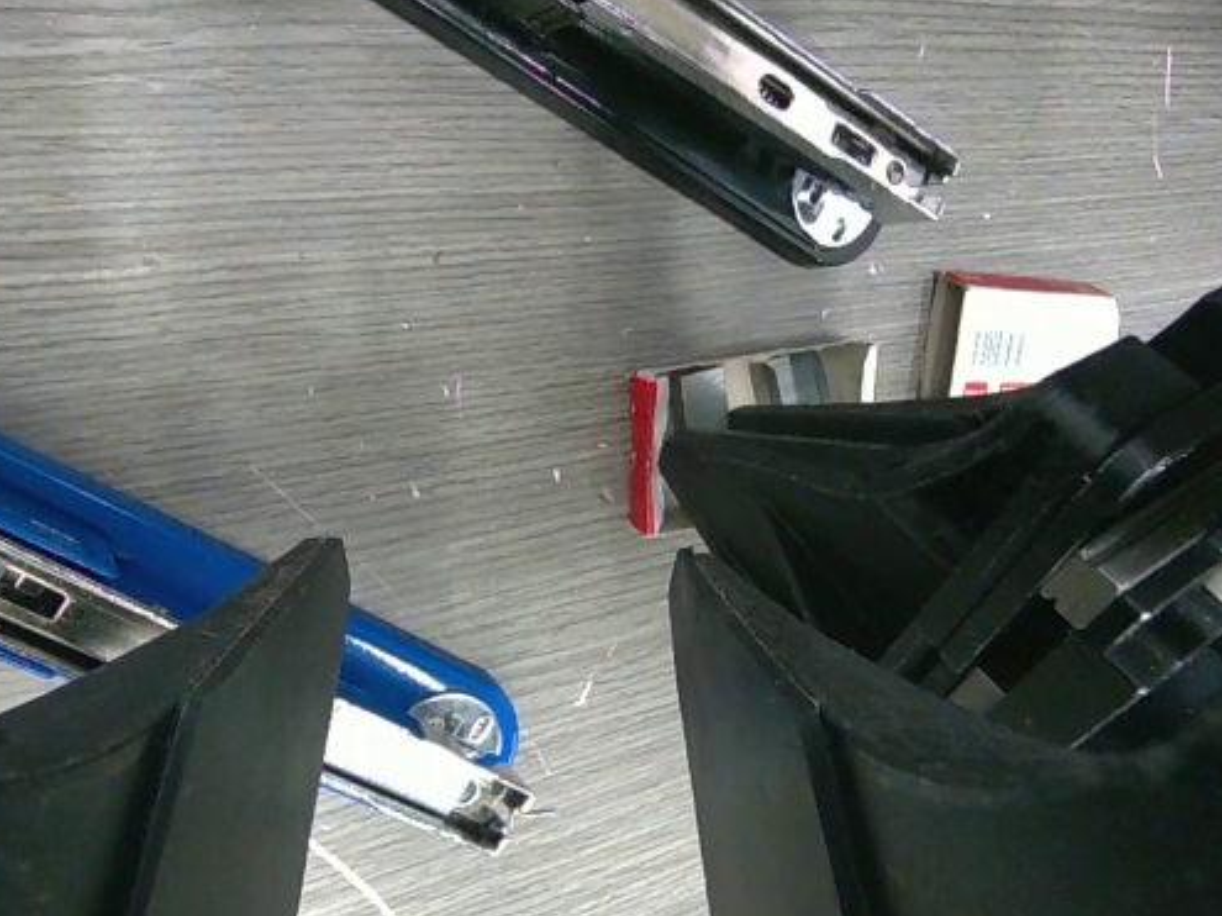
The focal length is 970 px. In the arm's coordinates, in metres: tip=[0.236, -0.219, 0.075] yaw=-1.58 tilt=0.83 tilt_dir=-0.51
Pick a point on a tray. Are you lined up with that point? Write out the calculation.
Tray: pixel (754, 386)
Spot straight below the gripper: (369, 484)
Gap right in the image: about 0.098 m
Gap up in the image: about 0.018 m
Image right, in the arm's axes = (cos(yaw), sin(yaw)) = (cos(-1.58), sin(-1.58)) = (-0.009, -1.000)
Image up, in the arm's axes = (-sin(yaw), cos(yaw)) = (1.000, -0.009)
Move = gap right * image right + gap up * image up = 0.098 * (-0.009, -1.000) + 0.018 * (1.000, -0.009) = (0.017, -0.098) m
Goal = tip + move = (0.236, -0.219) + (0.017, -0.098) = (0.253, -0.317) m
Length of the move = sqrt(0.017^2 + (-0.098)^2) = 0.099 m
Lined up (within 0.02 m)? 0.099 >= 0.02, so no
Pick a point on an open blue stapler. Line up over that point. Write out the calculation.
Open blue stapler: pixel (102, 583)
Spot straight below the gripper: (369, 484)
Gap right in the image: about -0.055 m
Gap up in the image: about -0.007 m
Image right, in the arm's axes = (cos(yaw), sin(yaw)) = (cos(-1.58), sin(-1.58)) = (-0.009, -1.000)
Image up, in the arm's axes = (-sin(yaw), cos(yaw)) = (1.000, -0.009)
Move = gap right * image right + gap up * image up = -0.055 * (-0.009, -1.000) + (-0.007) * (1.000, -0.009) = (-0.007, 0.055) m
Goal = tip + move = (0.236, -0.219) + (-0.007, 0.055) = (0.229, -0.164) m
Length of the move = sqrt((-0.007)^2 + 0.055^2) = 0.055 m
Lined up before moving (within 0.02 m)? 0.055 >= 0.02, so no
